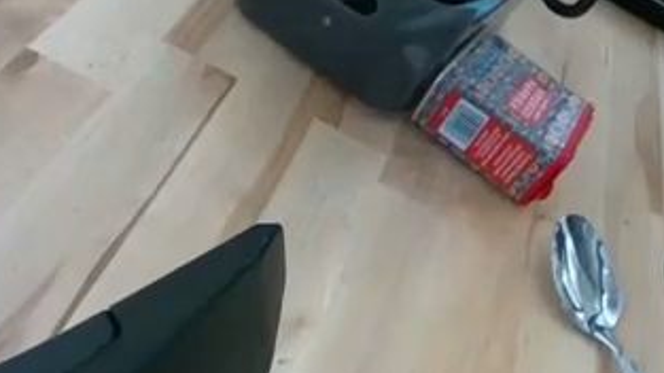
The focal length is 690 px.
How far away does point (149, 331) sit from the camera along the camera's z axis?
0.07 metres

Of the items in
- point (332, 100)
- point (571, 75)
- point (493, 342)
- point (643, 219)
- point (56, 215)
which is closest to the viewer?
point (56, 215)

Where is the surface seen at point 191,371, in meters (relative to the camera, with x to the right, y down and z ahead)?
(-0.015, 0.020, 0.078)

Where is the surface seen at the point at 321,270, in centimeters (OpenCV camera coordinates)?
(-0.4, 3.7, 31.3)

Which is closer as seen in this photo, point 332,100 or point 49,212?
point 49,212

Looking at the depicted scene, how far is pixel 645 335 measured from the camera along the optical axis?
35.2cm

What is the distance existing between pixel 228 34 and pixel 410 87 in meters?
0.10

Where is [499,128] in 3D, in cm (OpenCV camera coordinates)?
(8.8, -3.1, 35.2)

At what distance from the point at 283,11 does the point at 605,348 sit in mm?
240

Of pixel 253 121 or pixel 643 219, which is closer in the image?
pixel 253 121

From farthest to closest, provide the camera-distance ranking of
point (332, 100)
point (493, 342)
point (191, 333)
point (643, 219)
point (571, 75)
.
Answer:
point (571, 75)
point (643, 219)
point (332, 100)
point (493, 342)
point (191, 333)

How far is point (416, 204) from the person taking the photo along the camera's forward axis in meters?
0.35

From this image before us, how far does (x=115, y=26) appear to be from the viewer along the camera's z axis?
35.4 cm

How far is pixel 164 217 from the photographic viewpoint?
303 millimetres

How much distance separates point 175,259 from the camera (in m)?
0.29

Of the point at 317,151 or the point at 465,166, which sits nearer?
the point at 317,151

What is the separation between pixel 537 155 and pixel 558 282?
0.07 m

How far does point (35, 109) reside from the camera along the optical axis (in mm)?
313

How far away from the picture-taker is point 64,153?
1.002 ft

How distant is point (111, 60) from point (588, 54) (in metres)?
0.34

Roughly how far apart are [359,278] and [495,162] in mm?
105

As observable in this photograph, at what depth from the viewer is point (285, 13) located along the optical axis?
36.4cm
